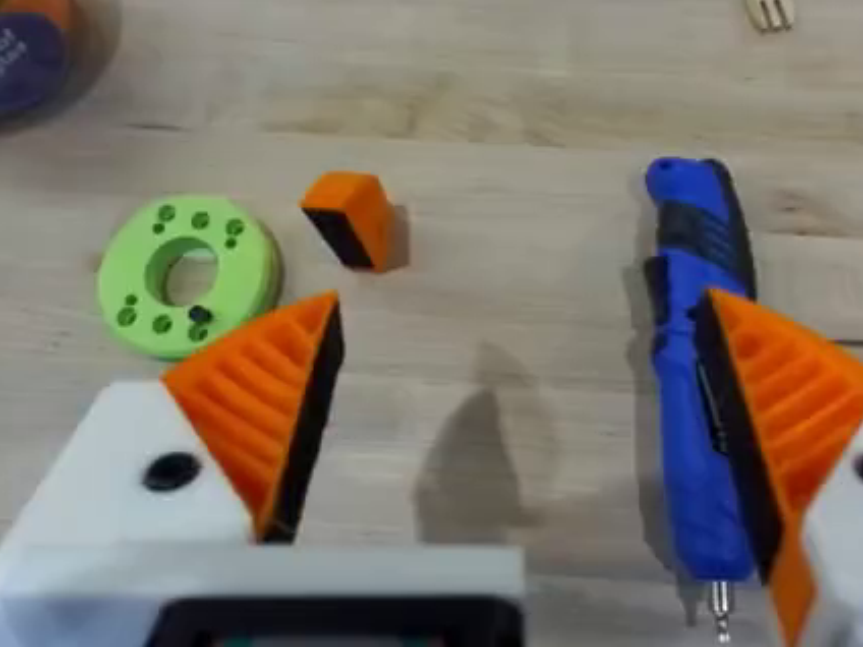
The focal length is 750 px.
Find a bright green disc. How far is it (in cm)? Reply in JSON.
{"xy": [190, 222], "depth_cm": 38.9}
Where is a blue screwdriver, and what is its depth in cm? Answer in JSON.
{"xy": [701, 261], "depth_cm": 35.9}
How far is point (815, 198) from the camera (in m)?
0.408
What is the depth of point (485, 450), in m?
0.370
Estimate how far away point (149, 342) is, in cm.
37.0
